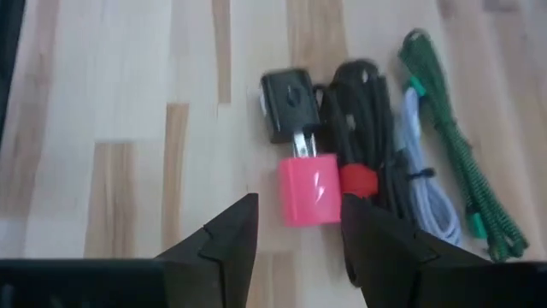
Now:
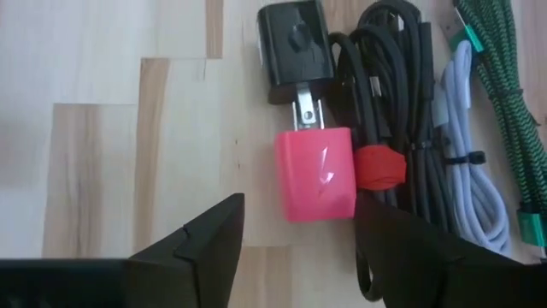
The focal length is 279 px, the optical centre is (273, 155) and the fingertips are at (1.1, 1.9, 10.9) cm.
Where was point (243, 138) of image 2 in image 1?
[250, 166]
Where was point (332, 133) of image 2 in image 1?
[322, 158]
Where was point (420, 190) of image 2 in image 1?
[390, 198]
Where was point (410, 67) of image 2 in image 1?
[374, 108]
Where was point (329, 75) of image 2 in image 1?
[317, 122]
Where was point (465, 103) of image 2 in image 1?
[416, 133]
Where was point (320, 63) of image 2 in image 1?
[310, 113]
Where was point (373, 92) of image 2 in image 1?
[349, 126]
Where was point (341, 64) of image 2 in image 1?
[323, 107]
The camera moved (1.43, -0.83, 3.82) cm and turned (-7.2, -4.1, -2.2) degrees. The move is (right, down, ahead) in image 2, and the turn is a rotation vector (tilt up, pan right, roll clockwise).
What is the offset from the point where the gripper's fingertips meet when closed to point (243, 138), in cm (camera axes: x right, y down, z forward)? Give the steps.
Match in image 1: (250, 166)
Lens distortion: small
Without the rotation = (250, 166) rotated by (7.2, 4.1, 2.2) degrees = (270, 130)
Parallax in x = 270 − 243 = 27 px
Pixels from centre = 270 − 273 = -3 px
Depth = (focal length × move right − pixels from centre × move ahead) / parallax = (279 × 1.43 − (-3) × 3.82) / 27 = (398.97 − (-11.46)) / 27 = 410.43 / 27 = 15.2 cm
Right of the camera = (x − centre x) × depth / focal length = (243 − 273) × 15.2 / 279 = -1.6 cm
Down from the camera = (y − centre y) × depth / focal length = (138 − 155) × 15.2 / 279 = -0.9 cm
From the fingertips = (right, down, depth) − fingertips = (-1.6, -0.9, 15.2) − (1.1, 1.9, 10.9) = (-2.7, -2.8, 4.3) cm
If I closed now, would that point be between the fingertips? no
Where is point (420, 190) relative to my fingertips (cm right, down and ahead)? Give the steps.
Match in image 1: (390, 198)
Lens distortion: small
Without the rotation = (390, 198) rotated by (7.2, 4.1, 2.2) degrees = (411, 168)
Parallax in y = 168 − 190 = -22 px
Pixels from centre = 168 − 155 = 13 px
Depth = (focal length × move down − pixels from centre × move ahead) / parallax = (279 × (-0.83) − 13 × 3.82) / (-22) = (-231.57 − 49.66) / (-22) = -281.23 / (-22) = 12.8 cm
Right of the camera = (x − centre x) × depth / focal length = (420 − 273) × 12.8 / 279 = 6.7 cm
Down from the camera = (y − centre y) × depth / focal length = (190 − 155) × 12.8 / 279 = 1.6 cm
From the fingertips = (right, down, depth) − fingertips = (6.7, 1.6, 12.8) − (1.1, 1.9, 10.9) = (5.6, -0.3, 1.9) cm
If I closed now, would that point be between the fingertips? no
